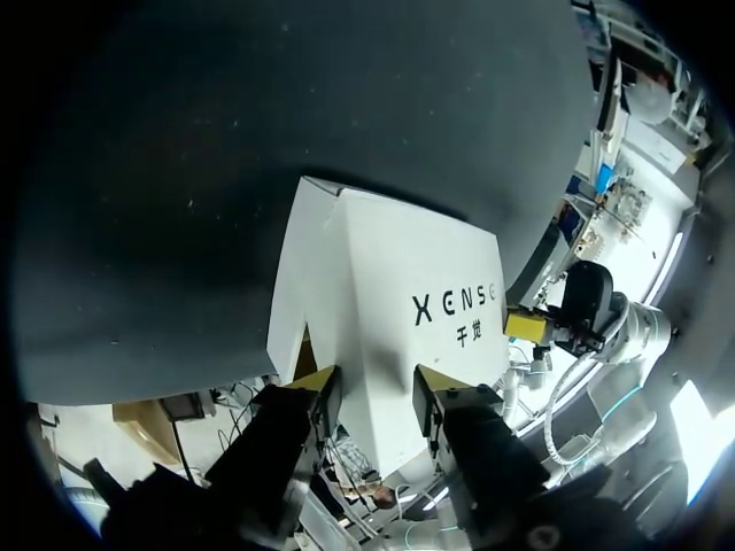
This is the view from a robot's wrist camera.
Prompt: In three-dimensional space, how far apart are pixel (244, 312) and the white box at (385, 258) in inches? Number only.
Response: 4

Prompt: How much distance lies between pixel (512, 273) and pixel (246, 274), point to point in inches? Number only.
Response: 23

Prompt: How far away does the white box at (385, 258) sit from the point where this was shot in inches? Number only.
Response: 4

